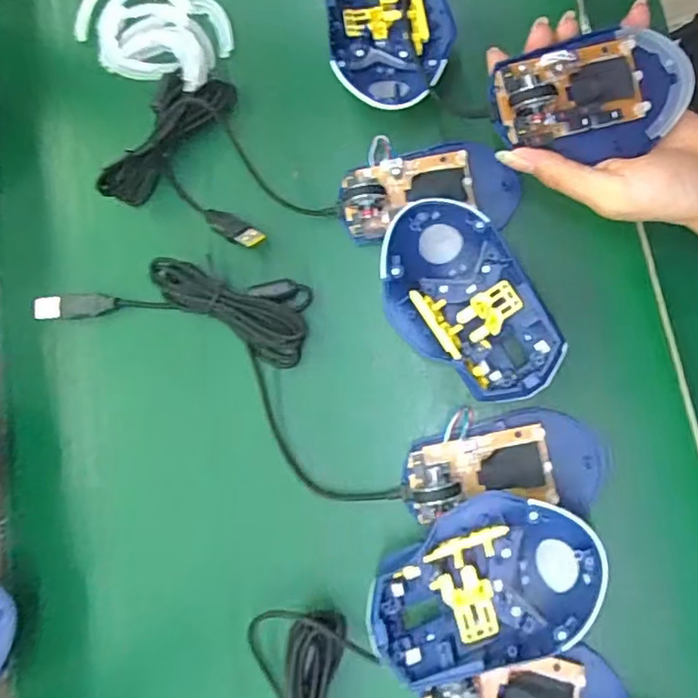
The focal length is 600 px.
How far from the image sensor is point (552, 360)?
318 mm

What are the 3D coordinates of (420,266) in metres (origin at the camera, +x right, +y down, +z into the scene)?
(0.045, -0.052, 0.353)

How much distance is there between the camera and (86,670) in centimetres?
41.3

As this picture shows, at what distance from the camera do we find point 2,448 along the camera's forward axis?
1.368 feet

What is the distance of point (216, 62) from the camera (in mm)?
394

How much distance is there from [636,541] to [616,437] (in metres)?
0.057

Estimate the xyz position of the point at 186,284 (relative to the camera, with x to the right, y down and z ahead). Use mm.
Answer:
(-90, -43, 376)

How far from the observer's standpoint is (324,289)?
0.381 meters

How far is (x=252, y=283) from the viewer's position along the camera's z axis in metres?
0.382

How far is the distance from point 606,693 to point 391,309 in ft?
0.764

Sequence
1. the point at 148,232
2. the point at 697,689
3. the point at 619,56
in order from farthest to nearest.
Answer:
the point at 148,232
the point at 697,689
the point at 619,56

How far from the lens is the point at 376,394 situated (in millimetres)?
375

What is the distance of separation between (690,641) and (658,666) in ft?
0.074

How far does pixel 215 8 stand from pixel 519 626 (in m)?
0.417

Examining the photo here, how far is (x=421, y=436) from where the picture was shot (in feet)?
1.207

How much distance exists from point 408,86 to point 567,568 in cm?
29.5

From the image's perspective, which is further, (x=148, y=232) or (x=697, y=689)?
(x=148, y=232)

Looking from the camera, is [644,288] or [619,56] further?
[644,288]

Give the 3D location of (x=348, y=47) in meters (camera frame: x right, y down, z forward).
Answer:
(0.000, -0.191, 0.358)

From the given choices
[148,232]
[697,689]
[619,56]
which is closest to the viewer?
[619,56]

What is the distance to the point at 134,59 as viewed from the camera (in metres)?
0.399

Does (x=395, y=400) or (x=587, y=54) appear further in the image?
(x=395, y=400)

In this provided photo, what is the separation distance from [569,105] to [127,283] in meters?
0.287
